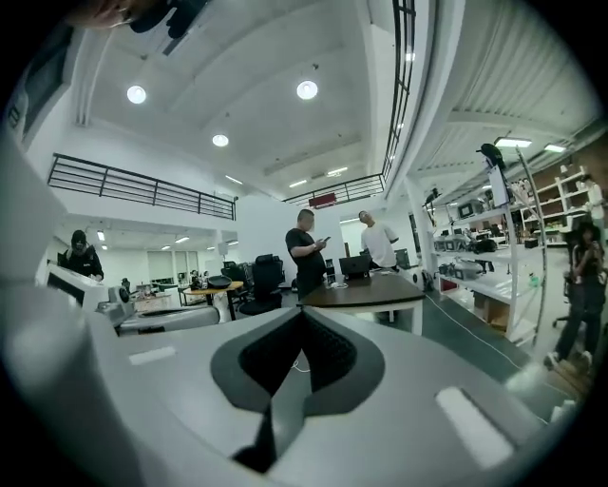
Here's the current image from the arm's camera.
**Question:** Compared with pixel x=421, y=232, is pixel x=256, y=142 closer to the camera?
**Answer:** no

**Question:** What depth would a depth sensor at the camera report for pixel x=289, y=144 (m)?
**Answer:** 5.48

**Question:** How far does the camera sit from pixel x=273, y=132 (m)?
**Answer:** 4.73

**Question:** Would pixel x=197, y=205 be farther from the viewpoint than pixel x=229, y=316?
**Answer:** yes

